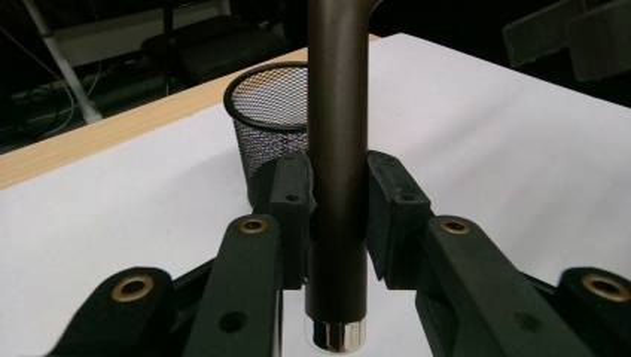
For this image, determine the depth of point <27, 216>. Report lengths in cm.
I'd estimate 26.8 cm.
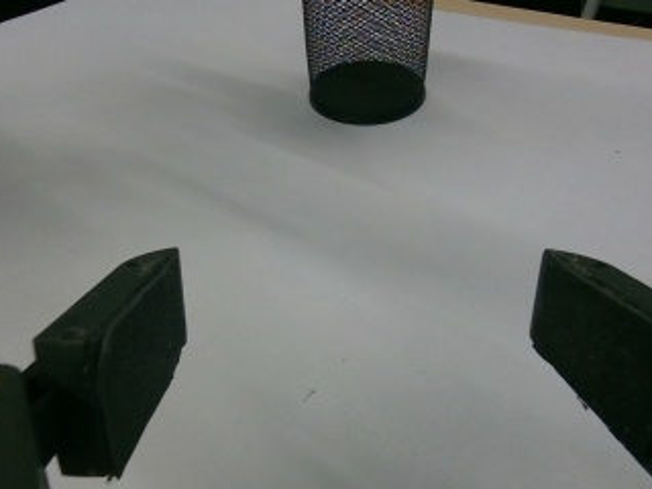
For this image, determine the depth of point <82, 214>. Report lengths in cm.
I'd estimate 24.7 cm.
